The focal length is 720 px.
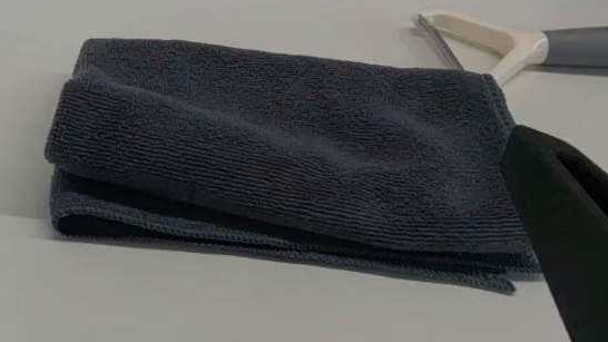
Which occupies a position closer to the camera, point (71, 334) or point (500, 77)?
point (71, 334)

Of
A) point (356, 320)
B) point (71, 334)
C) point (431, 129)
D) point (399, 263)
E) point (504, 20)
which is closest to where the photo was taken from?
point (71, 334)

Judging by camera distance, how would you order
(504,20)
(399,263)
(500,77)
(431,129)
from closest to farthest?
1. (399,263)
2. (431,129)
3. (500,77)
4. (504,20)

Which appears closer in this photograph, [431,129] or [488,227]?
[488,227]

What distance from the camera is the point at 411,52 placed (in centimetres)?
38.3

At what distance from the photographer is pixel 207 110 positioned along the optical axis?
263mm

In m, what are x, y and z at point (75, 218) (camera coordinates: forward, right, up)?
(0.237, -0.078, -0.016)

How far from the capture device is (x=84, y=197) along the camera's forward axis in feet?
0.784

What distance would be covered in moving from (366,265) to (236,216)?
4.8 centimetres

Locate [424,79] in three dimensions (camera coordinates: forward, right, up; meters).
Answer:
(0.312, 0.049, 0.038)

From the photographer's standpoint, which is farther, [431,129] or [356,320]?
[431,129]

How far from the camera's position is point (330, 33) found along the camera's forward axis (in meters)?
0.383

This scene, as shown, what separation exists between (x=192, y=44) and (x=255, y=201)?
0.280 ft

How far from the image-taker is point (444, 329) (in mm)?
243

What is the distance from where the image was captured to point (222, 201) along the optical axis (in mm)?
247

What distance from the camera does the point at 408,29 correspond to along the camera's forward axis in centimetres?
40.3

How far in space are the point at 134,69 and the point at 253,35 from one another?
10.2cm

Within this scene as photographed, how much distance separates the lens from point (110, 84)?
25.1 cm

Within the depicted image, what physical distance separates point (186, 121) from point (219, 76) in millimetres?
45

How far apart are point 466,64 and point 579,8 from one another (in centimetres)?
13.4

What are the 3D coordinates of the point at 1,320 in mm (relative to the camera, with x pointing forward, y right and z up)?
(205, -91, -45)

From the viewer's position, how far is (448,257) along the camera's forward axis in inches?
10.42

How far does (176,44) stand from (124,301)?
12.0cm
